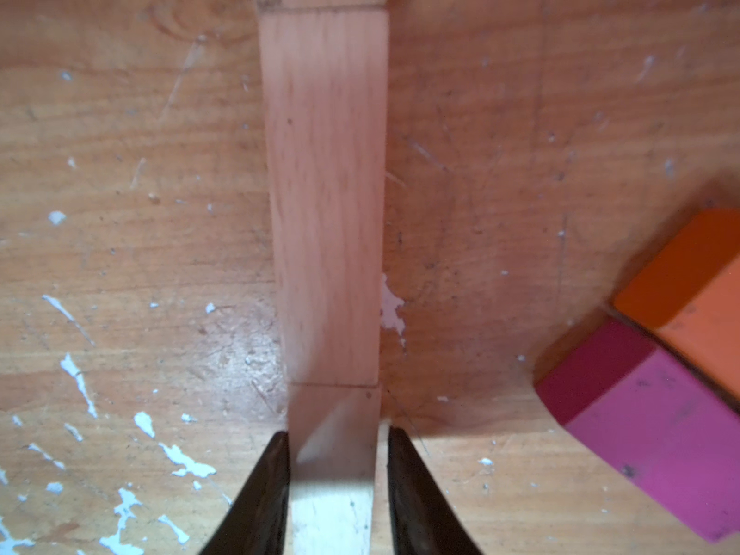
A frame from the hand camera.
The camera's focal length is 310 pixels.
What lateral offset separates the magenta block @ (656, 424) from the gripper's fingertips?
right: 0.079 m
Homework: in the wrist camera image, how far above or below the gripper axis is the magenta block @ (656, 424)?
up: 0.020 m
